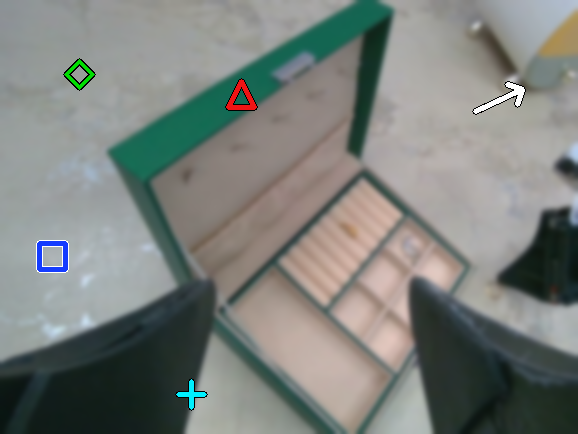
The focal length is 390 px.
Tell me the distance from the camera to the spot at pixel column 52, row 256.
0.383 m
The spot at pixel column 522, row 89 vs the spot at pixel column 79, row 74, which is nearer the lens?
The spot at pixel column 79, row 74
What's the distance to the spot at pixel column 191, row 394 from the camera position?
0.125 m
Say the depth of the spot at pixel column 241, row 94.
0.223 m
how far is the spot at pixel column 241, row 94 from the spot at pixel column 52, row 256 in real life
0.271 m
